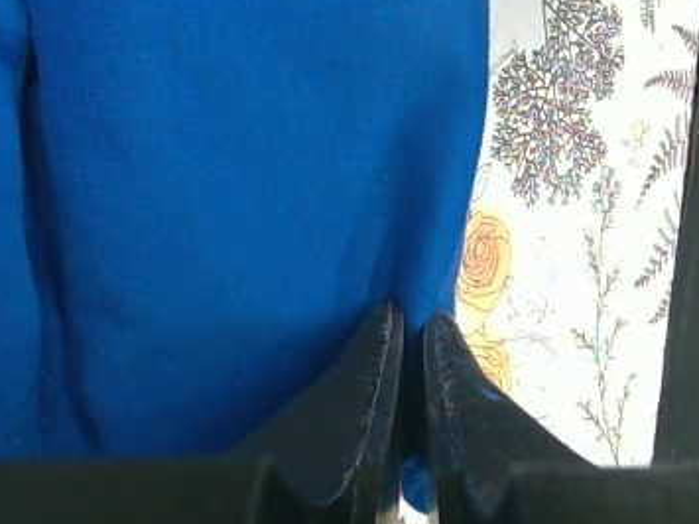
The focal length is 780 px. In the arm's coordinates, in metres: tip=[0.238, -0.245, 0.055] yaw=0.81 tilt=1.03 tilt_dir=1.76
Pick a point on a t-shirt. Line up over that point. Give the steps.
T-shirt: pixel (199, 52)
Spot straight below the gripper: (295, 300)
Gap right in the image ≈ -0.040 m
Gap up in the image ≈ 0.049 m
Image right, in the arm's axes = (cos(yaw), sin(yaw)) = (cos(0.81), sin(0.81)) = (0.689, 0.724)
Image up, in the arm's axes = (-sin(yaw), cos(yaw)) = (-0.724, 0.689)
Move = gap right × image right + gap up × image up = -0.040 × (0.689, 0.724) + 0.049 × (-0.724, 0.689) = (-0.063, 0.005) m
New position = tip + move = (0.238, -0.245) + (-0.063, 0.005) = (0.175, -0.240) m
Length of the move = √((-0.063)² + 0.005²) = 0.063 m
Lined up before moving (within 0.02 m)? 0.063 ≥ 0.02, so no
